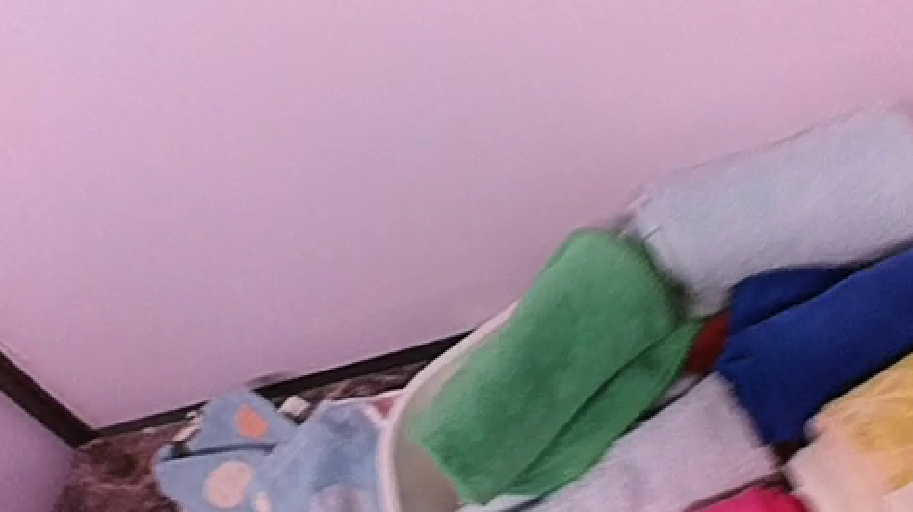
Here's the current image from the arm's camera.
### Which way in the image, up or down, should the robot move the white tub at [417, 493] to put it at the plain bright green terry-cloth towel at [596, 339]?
up

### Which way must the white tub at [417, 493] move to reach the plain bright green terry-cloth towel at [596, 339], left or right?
right

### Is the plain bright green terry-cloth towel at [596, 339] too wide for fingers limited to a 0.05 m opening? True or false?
true

